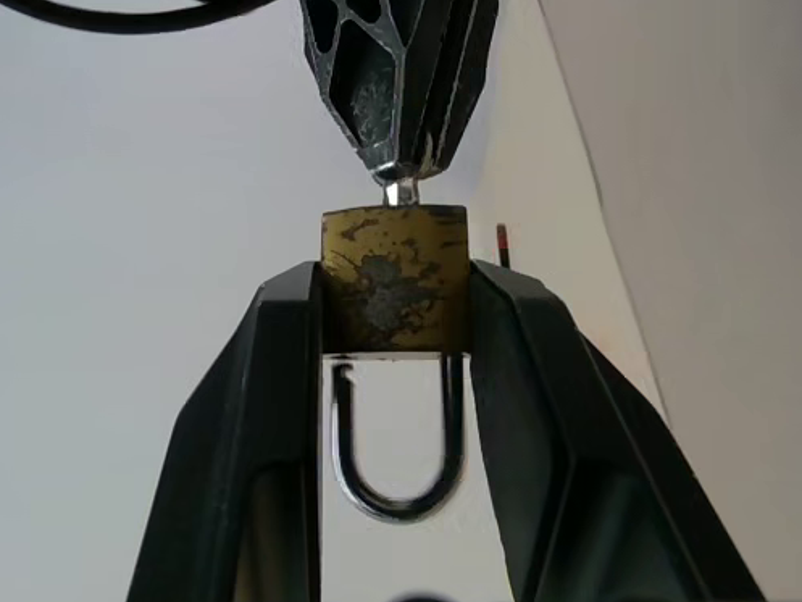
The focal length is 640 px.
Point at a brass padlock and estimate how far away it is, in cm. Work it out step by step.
Position in the image: (392, 278)
Opposite edges: (394, 207), (394, 351)
Apparent span = 351 - 207 = 144 px
Actual span ≈ 2.1 cm
Distance from the camera = focal length * actual span / apparent span = 640 * 2.1 / 144 = 9.3 cm
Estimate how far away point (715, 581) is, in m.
0.054
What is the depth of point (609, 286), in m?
0.388
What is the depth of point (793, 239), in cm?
20.3
